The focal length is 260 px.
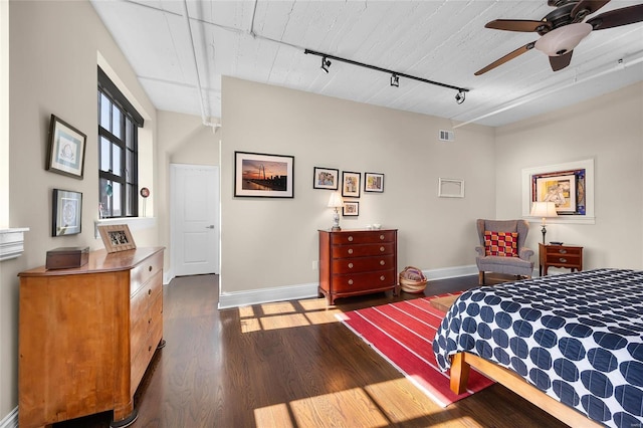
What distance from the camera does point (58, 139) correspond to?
1682 mm

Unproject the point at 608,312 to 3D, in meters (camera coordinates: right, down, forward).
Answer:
(1.46, 0.51, 1.32)

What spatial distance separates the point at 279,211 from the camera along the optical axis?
3.59 meters

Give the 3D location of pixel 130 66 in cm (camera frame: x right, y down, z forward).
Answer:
(-224, -172, 302)

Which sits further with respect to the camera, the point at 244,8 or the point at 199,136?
the point at 199,136

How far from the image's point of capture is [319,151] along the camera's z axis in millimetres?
3799

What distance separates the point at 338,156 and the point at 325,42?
1.57m

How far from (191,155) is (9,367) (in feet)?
12.5

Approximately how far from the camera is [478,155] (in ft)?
16.5

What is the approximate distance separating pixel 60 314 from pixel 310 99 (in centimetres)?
346

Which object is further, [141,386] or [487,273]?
[487,273]

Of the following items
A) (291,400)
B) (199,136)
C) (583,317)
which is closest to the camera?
(583,317)

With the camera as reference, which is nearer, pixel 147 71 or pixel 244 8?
pixel 244 8

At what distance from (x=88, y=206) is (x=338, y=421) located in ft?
8.02

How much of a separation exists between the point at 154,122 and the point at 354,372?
4.48 meters

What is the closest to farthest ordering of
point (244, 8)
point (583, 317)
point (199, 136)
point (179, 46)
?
point (583, 317)
point (244, 8)
point (179, 46)
point (199, 136)

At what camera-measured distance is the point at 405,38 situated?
258cm

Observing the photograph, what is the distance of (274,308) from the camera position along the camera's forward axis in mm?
3244

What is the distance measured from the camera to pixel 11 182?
4.40 ft

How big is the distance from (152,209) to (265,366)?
3.20 metres

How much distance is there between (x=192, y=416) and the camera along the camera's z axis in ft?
5.00

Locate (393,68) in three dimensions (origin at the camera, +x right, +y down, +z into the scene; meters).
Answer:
(0.88, -1.78, 3.16)

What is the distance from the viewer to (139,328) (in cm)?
166
